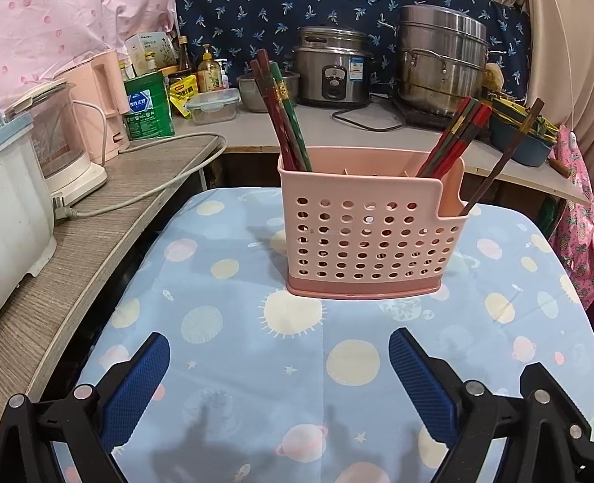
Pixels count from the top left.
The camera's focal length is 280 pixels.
From where the picture was taken, point [424, 292] is about 29.3 cm away.
Measured in 3D, the distance from point [424, 292] to point [65, 205] is 51.5 cm.
The offset in depth of point [503, 150] relative to point [65, 205] is 28.6 cm.
The distance between the camera and point [381, 450] comes out to 17.1 cm.
The estimated depth of point [180, 476] from the camera is 15.0 cm.
By my estimate, point [334, 403] is 20.8 cm from the camera.
A string stretched from point [334, 403] to point [503, 150] would measure 79.7 cm.
Point [354, 368] has a depth from the camera of 23.2 cm.
